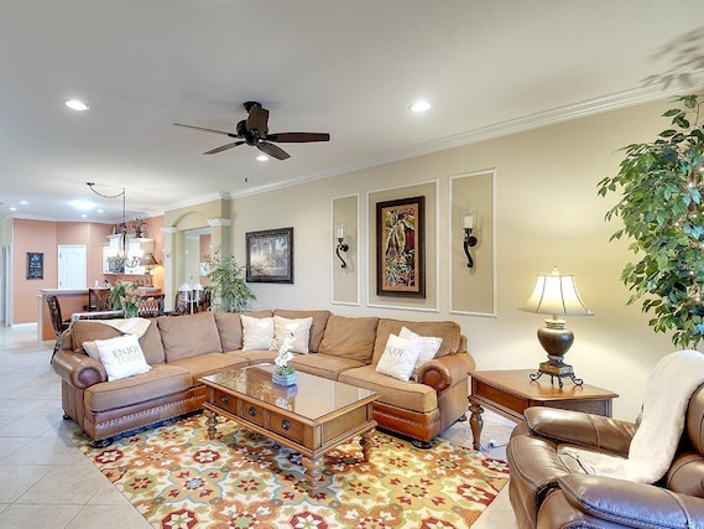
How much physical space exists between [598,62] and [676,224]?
3.74 feet

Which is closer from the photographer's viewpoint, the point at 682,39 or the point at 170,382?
the point at 682,39

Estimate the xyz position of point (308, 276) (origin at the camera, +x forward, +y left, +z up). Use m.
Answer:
(5.23, 0.62, -0.18)

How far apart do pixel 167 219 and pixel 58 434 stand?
5.05m

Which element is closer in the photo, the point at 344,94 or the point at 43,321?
the point at 344,94

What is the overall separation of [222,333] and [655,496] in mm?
4218

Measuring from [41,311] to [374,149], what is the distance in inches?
266

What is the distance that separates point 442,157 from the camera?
12.8 feet

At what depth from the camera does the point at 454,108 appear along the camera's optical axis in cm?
310

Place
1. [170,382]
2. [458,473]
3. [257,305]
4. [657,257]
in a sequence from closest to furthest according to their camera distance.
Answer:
[657,257]
[458,473]
[170,382]
[257,305]

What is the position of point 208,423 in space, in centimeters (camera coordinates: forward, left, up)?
(313, 123, -136)

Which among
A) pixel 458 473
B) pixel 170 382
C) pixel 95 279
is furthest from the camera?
pixel 95 279

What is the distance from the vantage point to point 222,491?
2386 millimetres

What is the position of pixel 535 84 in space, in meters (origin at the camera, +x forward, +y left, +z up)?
(2.72, -1.32, 1.30)

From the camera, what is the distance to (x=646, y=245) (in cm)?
230

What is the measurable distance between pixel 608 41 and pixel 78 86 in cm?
348

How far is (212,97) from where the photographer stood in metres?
2.80

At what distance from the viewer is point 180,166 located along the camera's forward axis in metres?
4.69

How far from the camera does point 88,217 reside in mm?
9188

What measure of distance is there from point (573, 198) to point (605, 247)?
1.52ft

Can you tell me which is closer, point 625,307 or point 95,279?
point 625,307

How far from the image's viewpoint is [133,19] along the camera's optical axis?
1.90m

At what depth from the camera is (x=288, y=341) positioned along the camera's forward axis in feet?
9.99
